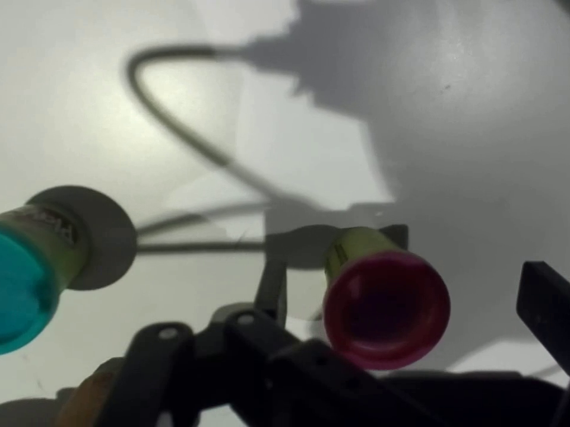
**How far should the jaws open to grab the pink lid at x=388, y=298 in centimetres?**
5.0 cm

